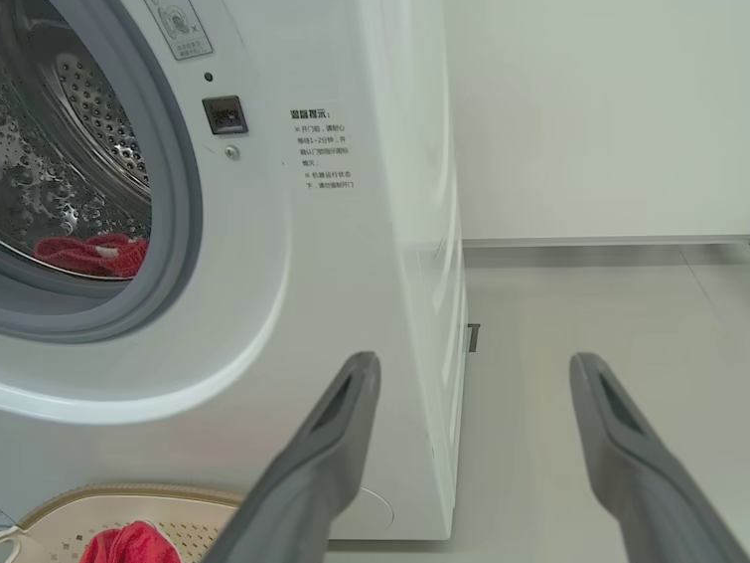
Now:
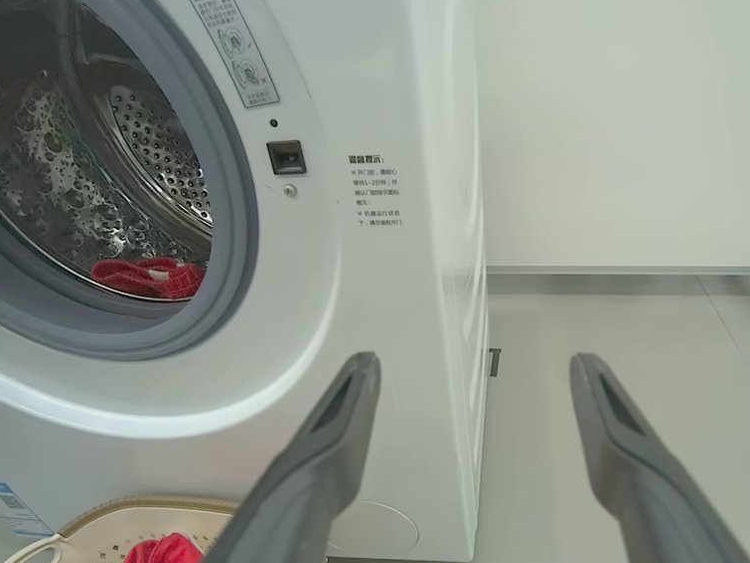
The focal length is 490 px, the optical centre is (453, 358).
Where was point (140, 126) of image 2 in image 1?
[90, 97]
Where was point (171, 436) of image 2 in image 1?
[128, 421]
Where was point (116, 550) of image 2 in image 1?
[80, 540]
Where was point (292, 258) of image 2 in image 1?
[240, 227]
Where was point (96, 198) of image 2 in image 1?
[46, 174]
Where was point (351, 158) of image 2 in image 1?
[293, 113]
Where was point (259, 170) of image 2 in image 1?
[196, 130]
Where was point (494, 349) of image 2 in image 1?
[472, 324]
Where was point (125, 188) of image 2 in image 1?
[78, 163]
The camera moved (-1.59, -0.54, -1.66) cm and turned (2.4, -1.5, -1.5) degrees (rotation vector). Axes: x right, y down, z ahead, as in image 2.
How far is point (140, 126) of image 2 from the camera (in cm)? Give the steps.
In image 1: (90, 97)
Lens distortion: too large to triangulate
Estimated depth: about 63.2 cm
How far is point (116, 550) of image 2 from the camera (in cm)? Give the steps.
In image 1: (80, 540)
Lens distortion: too large to triangulate
Estimated depth: about 48.7 cm
